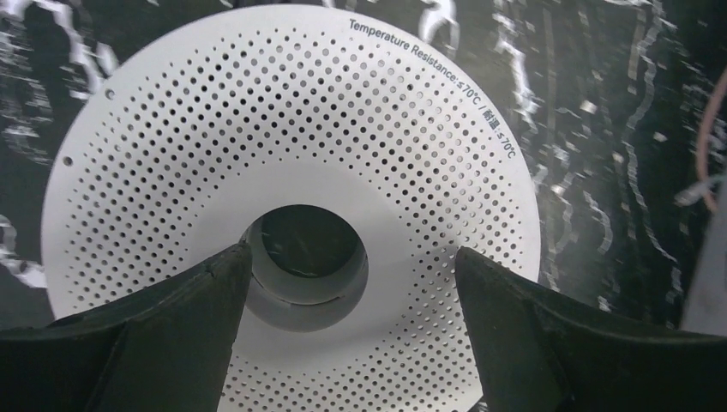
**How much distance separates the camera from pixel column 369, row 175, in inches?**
5.6 inches

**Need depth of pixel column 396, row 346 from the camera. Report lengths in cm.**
15.7 centimetres

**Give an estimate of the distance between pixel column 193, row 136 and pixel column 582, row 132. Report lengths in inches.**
8.2 inches

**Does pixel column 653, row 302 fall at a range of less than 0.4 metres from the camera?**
Yes

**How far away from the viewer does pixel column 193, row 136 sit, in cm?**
13.7 centimetres

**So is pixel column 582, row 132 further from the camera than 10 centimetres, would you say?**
Yes

